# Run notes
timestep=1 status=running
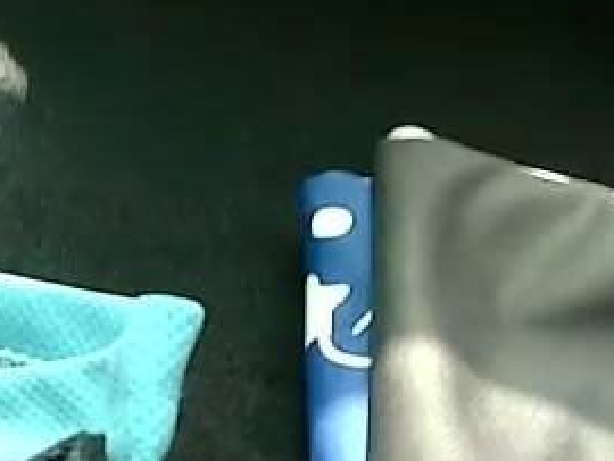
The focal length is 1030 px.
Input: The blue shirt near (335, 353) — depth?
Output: It's about 27.2 cm away.
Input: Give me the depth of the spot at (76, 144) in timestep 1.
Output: Maybe 31.7 cm.
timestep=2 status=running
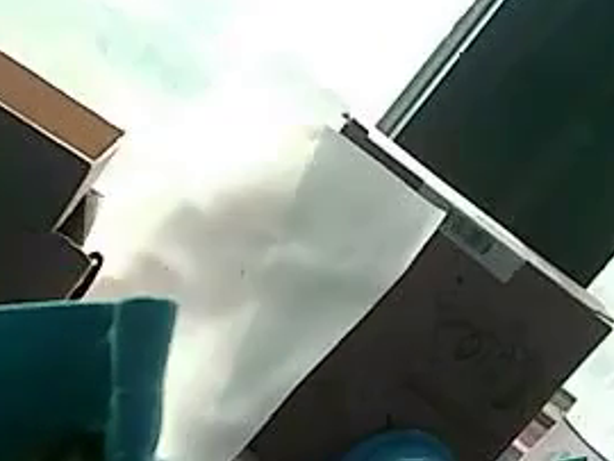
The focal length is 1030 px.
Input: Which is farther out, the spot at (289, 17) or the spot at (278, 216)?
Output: That would be the spot at (289, 17).
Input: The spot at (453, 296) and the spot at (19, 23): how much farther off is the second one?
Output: Looks like 28.0 cm.
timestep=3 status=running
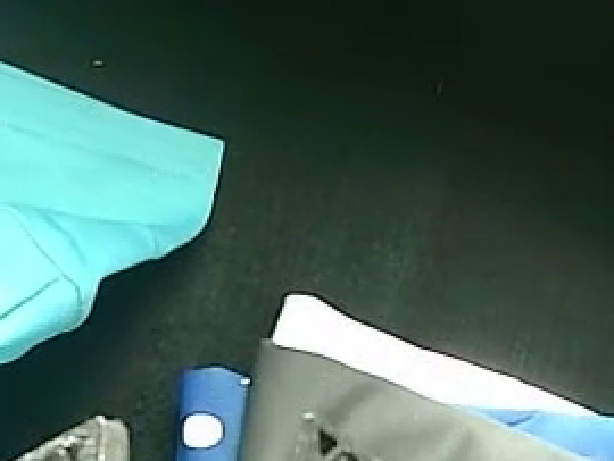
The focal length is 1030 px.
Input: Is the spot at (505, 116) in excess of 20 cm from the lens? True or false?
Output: True
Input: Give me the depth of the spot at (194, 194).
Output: 33.7 cm, roughly.
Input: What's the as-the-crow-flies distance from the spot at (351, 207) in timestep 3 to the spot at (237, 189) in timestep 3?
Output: They're about 4.1 cm apart.
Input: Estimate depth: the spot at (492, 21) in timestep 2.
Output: I'd estimate 93.0 cm.
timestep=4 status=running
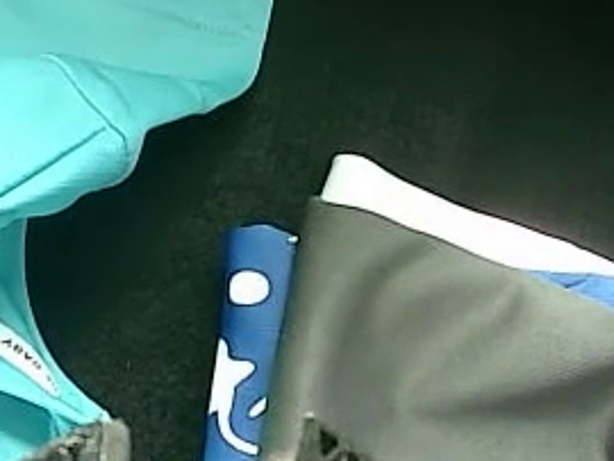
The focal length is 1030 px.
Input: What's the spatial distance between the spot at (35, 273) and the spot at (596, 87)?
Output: 20.3 cm
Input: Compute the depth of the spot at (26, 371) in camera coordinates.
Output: Depth: 26.9 cm.
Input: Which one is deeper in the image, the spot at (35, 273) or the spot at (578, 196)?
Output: It's the spot at (578, 196).
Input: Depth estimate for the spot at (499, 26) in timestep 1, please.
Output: The spot at (499, 26) in timestep 1 sits about 39.2 cm away.
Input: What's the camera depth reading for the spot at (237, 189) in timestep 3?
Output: 34.9 cm or so.
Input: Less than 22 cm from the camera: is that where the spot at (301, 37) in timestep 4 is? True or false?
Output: False
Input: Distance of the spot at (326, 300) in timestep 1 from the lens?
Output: It's 28.1 cm away.
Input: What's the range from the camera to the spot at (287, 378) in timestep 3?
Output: 28.8 cm from the camera.
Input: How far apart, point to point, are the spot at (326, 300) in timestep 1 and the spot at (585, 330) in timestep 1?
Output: About 6.8 cm.
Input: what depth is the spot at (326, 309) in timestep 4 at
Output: I'd say 28.0 cm.
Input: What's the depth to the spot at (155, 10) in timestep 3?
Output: Depth: 35.7 cm.
